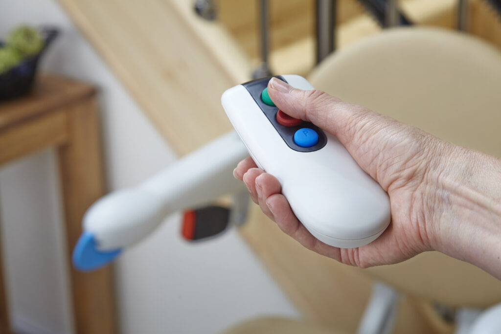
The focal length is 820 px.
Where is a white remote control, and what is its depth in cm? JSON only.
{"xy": [309, 167], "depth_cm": 51.9}
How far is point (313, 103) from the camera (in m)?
0.54
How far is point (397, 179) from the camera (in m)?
0.53
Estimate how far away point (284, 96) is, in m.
0.54
